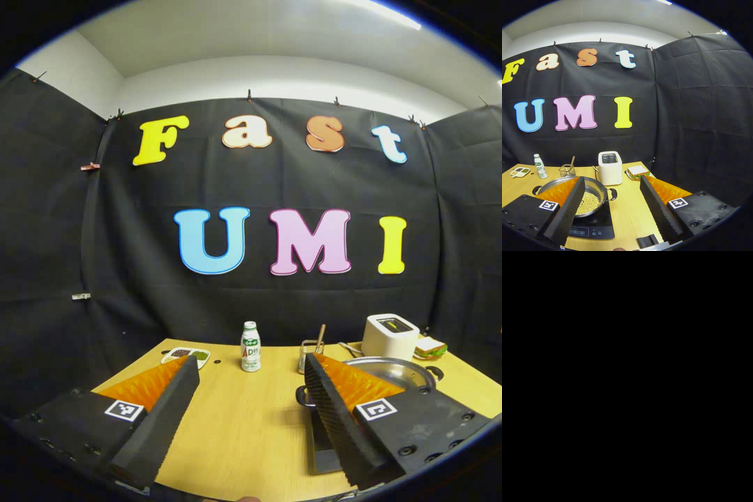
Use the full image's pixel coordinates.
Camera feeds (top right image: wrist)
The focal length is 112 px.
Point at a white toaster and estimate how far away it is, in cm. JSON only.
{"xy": [610, 168], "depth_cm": 53.6}
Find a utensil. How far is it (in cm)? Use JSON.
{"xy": [573, 159], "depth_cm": 69.6}
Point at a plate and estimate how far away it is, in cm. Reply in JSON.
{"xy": [628, 175], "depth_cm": 63.6}
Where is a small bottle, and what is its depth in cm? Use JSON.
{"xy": [539, 166], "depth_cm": 59.4}
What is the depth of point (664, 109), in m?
0.979
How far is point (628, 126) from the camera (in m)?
1.018
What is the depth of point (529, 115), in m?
0.815
